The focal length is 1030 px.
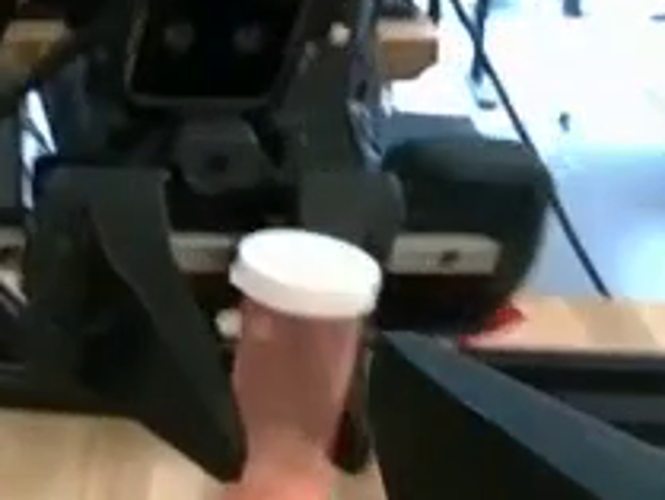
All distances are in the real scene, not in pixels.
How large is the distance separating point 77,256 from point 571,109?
4065mm

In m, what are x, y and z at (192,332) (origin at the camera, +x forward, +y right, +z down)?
(0.220, -0.030, 0.017)

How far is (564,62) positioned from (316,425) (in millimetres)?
4701

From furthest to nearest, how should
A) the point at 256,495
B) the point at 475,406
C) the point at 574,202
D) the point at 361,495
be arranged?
the point at 574,202 > the point at 361,495 > the point at 256,495 > the point at 475,406

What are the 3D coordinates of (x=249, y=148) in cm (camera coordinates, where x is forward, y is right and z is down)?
(26.4, -2.2, -2.6)

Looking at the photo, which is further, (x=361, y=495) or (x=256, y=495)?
(x=361, y=495)

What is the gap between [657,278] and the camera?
9.161 feet

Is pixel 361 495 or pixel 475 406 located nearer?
pixel 475 406

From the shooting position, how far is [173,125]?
26.7cm

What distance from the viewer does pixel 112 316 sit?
9.26 inches

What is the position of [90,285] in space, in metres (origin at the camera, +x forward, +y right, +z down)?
(0.239, -0.057, 0.008)

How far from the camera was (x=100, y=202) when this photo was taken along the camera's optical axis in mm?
234

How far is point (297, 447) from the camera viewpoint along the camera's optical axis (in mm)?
207

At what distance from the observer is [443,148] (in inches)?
11.37

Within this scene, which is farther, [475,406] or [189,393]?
[189,393]

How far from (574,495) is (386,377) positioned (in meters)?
0.032

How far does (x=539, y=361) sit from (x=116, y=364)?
453 mm

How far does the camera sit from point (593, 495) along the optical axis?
0.076 meters

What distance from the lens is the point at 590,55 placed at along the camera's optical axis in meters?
4.748

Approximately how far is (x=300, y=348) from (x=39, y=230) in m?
0.075

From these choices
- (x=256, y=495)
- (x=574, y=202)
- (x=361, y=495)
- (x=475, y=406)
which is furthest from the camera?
(x=574, y=202)

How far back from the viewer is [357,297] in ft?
0.646

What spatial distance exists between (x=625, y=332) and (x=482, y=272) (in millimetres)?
448
